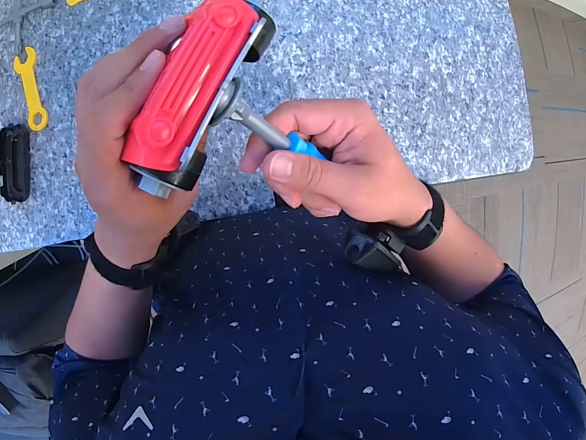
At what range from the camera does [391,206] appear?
234mm

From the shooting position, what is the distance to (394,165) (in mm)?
223

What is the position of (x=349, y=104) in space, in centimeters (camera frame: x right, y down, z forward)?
(3.9, -7.7, 21.0)

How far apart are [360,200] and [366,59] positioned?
297mm

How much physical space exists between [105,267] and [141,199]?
0.105 m

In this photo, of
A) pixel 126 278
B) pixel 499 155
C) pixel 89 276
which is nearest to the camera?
pixel 126 278

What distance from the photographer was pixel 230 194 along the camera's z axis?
0.424 metres

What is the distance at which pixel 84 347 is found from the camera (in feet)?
0.940

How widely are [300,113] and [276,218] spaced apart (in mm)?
193

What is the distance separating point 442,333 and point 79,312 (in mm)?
342

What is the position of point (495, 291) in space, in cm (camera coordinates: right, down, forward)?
(22.7, 8.0, 31.5)

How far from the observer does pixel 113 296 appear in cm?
27.9

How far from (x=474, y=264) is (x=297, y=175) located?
0.771ft

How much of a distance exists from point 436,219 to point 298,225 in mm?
157

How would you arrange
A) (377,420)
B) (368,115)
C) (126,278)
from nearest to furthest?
1. (377,420)
2. (368,115)
3. (126,278)

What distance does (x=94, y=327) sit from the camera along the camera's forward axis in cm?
28.3

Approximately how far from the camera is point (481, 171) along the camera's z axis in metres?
0.490

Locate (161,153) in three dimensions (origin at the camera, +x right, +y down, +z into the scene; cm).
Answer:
(-6.3, -3.2, 14.8)

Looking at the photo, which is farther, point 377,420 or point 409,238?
point 409,238

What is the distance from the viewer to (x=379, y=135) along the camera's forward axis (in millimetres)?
215

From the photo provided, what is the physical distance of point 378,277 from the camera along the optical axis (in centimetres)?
27.8

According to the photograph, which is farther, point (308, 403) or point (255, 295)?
point (255, 295)

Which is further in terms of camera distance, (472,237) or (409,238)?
(472,237)
